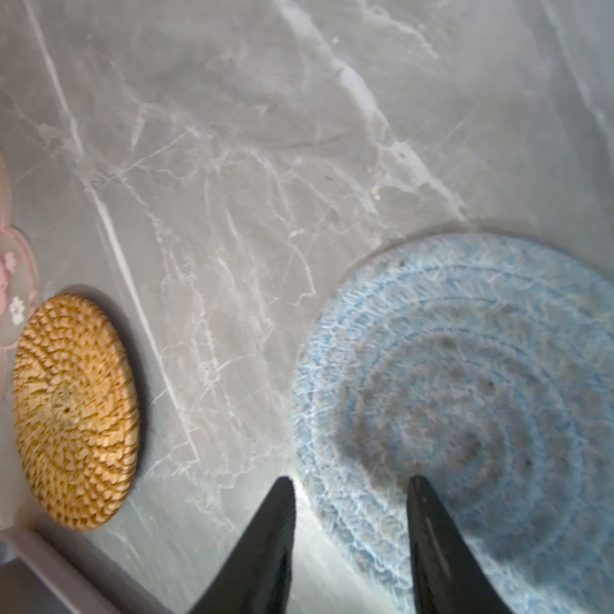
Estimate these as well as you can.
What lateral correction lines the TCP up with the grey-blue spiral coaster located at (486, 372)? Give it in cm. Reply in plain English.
Best guess: 3.8 cm right.
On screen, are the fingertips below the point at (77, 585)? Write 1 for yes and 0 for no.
0.
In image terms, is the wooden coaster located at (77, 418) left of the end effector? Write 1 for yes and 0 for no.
1
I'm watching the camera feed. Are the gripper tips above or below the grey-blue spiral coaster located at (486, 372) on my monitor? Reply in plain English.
The gripper tips appear below the grey-blue spiral coaster located at (486, 372) in the image.
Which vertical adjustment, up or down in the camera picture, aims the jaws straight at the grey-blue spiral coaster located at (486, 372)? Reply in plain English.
It's up.
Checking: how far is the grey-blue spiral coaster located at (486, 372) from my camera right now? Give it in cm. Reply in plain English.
Maybe 9.3 cm.
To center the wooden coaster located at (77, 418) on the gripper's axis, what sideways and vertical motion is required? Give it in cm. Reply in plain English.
Move the gripper 13.3 cm left and 4.0 cm down.
